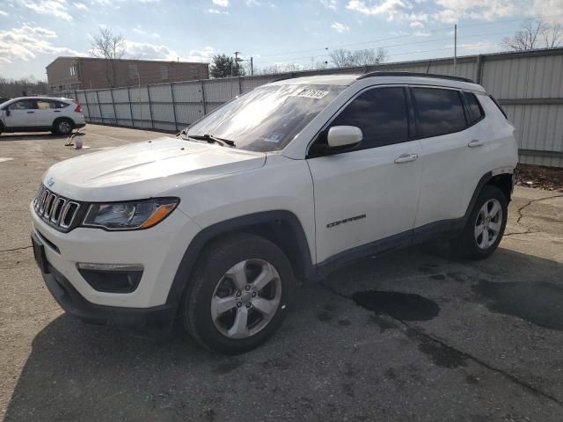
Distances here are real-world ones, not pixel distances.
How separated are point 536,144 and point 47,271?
995 cm

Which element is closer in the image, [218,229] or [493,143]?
[218,229]

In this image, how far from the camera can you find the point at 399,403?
2494mm

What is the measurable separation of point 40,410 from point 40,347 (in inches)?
27.4

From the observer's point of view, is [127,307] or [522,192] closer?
[127,307]

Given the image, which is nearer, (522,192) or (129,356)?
(129,356)

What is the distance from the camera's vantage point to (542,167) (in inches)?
376

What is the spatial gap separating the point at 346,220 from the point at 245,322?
3.36 ft

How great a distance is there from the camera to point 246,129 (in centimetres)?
345

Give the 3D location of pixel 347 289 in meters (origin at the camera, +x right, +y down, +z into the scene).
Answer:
(0.59, 0.70, 3.96)

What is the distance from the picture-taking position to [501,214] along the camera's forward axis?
4.70 m

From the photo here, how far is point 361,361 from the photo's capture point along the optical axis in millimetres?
2879

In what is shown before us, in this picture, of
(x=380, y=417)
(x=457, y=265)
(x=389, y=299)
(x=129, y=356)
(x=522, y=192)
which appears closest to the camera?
(x=380, y=417)

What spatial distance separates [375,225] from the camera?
3463 mm

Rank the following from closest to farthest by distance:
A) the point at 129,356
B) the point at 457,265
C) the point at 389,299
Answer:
the point at 129,356 → the point at 389,299 → the point at 457,265

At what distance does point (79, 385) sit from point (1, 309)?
1.43 m

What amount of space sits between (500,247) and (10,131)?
20.4 m

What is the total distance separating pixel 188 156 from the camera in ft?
10.0

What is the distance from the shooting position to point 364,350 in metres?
3.01

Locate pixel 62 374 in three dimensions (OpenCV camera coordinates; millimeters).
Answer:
(-1357, 1013, 2754)

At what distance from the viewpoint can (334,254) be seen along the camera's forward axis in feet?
10.7

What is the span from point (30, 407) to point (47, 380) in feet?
0.80

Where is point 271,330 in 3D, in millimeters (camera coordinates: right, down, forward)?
(-69, 815, 3033)
